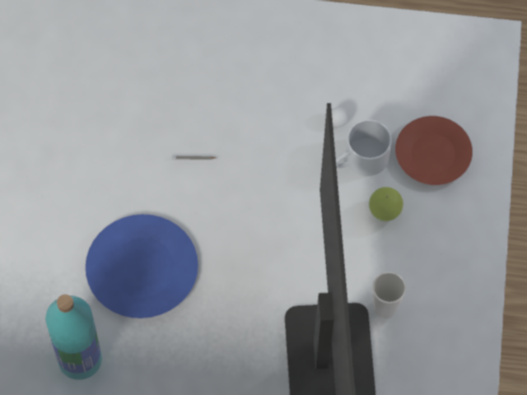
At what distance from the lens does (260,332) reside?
3.525 meters

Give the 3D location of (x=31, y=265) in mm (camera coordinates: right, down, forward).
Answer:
(-473, 139, 3584)

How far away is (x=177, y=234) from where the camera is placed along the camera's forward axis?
141.77 inches

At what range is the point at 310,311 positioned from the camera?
3535 millimetres

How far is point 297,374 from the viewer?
3.479 m

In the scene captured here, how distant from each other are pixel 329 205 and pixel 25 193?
2.471 feet

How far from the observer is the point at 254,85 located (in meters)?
3.762

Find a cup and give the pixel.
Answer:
(388, 294)

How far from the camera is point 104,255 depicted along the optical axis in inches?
141.09

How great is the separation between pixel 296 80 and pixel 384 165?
0.280m

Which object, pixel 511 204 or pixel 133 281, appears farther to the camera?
pixel 511 204

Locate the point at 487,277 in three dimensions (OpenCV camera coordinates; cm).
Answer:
(45.5, 16.3, 357.9)

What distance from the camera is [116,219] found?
362.8cm

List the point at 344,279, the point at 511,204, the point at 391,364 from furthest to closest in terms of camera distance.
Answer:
the point at 511,204 > the point at 391,364 > the point at 344,279

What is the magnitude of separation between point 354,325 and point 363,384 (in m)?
0.126

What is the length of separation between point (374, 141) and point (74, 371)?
80.4 cm

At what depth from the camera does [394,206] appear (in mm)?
3579

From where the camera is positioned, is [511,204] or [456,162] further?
[511,204]

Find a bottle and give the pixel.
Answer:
(74, 336)
